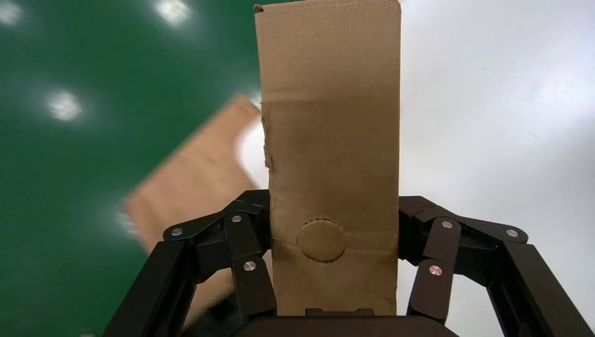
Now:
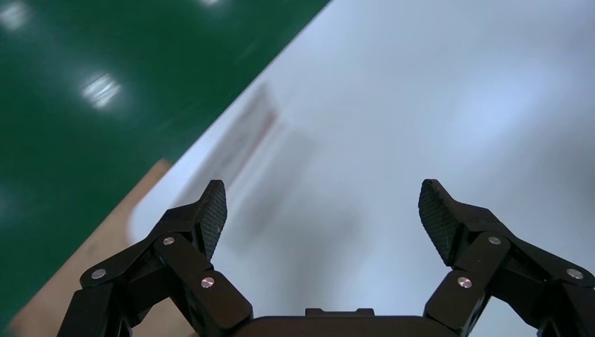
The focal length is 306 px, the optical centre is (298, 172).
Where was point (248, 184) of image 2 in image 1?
hidden
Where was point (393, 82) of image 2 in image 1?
[479, 55]
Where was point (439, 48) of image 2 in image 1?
[535, 26]
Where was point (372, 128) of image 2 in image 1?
[449, 96]
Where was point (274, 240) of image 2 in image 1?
hidden
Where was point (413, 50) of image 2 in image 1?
[507, 26]
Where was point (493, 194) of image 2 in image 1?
[544, 172]
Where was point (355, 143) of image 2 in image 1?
[430, 106]
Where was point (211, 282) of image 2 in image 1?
on the gripper
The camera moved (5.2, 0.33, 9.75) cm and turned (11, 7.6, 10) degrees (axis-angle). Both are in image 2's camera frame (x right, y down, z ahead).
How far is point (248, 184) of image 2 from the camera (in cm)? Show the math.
Match in image 1: hidden, so can't triangulate
Depth by eye ≈ 42.6 cm
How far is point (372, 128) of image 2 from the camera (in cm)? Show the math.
Match in image 1: (449, 96)
Lens distortion: small
Without the rotation = (449, 96) rotated by (-11, -7.6, -10) degrees = (388, 139)
Parallax in x = 388 - 372 = 16 px
Pixels from centre = 388 - 298 = 90 px
Depth = (focal length * move right - pixels from centre * move ahead) / parallax = (306 * 5.2 - 90 * 9.75) / 16 = (1591.2 - 877.5) / 16 = 713.7 / 16 = 44.6 cm
